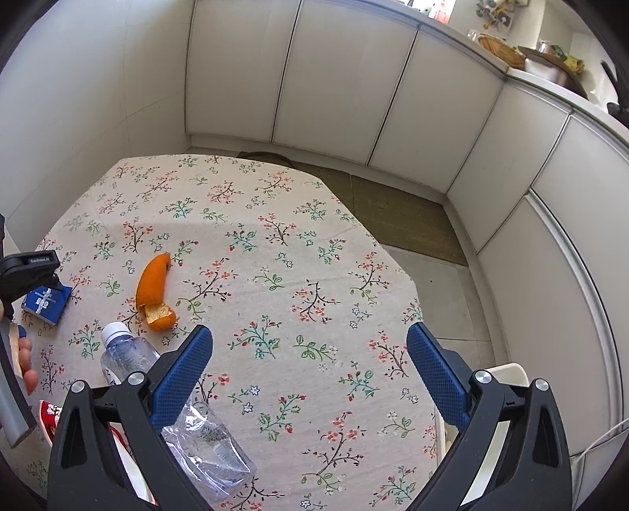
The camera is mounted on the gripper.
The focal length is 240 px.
### Give the depth of the surface at 350,355 relative to the camera. Give it in m. Return JSON.
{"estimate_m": 0.236}

### Give the depth of the surface at 404,256 relative to the camera. Give it in m. Return JSON.
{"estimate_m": 0.752}

### Give the depth of the surface at 334,427 relative to the camera. Give it in m. Return JSON.
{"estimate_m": 0.185}

### Give the depth of the surface at 179,124 relative to the camera. Give it in m. Return JSON.
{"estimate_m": 0.781}

### Give the depth of the surface at 355,344 relative to the camera. Give it in m. Return JSON.
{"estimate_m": 0.246}

